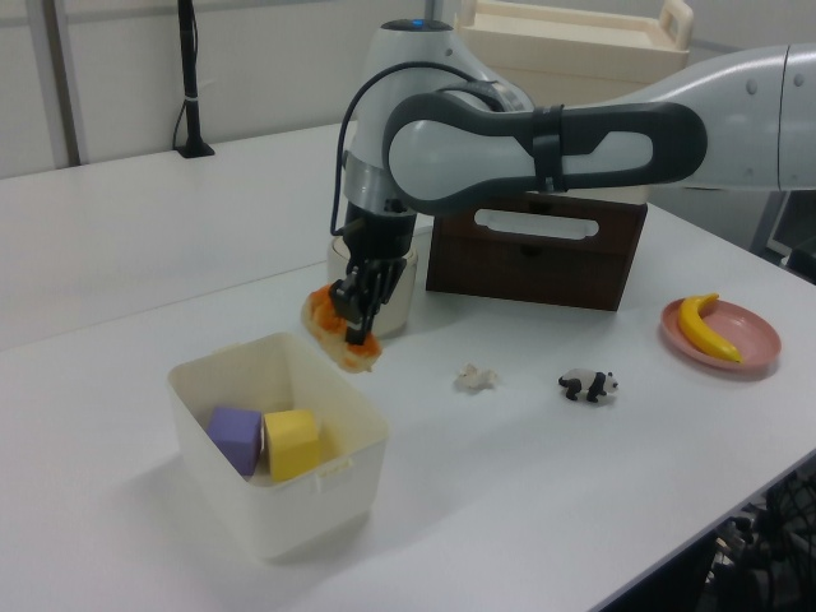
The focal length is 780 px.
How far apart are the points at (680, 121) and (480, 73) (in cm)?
20.7
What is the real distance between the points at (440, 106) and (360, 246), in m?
0.22
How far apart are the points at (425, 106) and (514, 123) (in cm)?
7.6
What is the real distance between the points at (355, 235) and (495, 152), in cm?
23.5
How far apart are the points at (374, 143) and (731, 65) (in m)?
0.32
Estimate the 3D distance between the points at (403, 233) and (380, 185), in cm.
6.6
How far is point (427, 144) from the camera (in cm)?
62.3
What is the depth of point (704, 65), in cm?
60.0
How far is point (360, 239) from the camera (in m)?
0.80
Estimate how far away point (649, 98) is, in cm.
58.1
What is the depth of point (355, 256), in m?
0.82
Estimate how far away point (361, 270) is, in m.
0.82
